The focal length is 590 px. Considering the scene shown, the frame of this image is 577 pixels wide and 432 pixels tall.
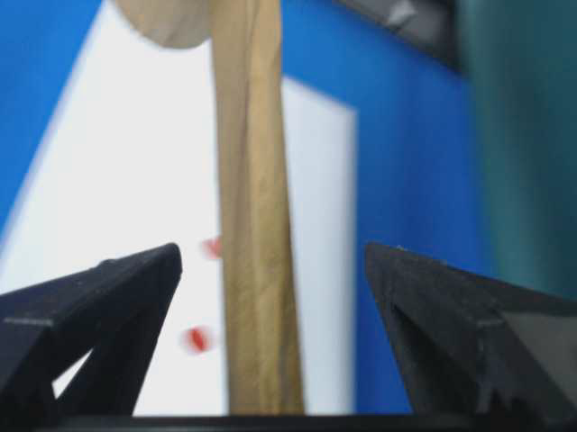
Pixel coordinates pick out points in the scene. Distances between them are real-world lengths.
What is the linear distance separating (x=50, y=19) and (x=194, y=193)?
6.56 inches

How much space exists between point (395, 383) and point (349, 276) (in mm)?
83

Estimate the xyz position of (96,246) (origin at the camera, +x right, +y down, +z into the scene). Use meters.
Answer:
(-0.115, 0.013, 0.358)

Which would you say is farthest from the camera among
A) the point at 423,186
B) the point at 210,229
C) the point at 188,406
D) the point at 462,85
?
the point at 462,85

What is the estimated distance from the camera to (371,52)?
595 mm

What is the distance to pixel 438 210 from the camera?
0.518 meters

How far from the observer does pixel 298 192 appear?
456 millimetres

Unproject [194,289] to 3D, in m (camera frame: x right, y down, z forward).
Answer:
(-0.056, 0.040, 0.360)

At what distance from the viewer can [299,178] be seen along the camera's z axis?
1.520ft

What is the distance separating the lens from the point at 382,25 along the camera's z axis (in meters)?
0.621

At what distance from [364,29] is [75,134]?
34.3 cm

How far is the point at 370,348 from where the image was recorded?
1.362 ft

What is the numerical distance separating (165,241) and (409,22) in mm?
418

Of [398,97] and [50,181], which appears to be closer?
[50,181]

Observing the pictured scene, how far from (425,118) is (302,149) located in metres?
0.164

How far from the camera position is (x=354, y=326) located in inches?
16.47

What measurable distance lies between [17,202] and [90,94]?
10.1 cm

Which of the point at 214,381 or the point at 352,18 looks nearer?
the point at 214,381

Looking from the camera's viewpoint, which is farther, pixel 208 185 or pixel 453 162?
pixel 453 162

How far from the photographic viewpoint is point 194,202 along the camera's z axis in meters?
0.402

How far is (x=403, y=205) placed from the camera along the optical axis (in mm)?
501

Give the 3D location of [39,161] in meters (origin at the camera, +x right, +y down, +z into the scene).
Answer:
(-0.154, -0.040, 0.367)

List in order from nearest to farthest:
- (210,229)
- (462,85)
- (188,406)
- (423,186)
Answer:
(188,406), (210,229), (423,186), (462,85)
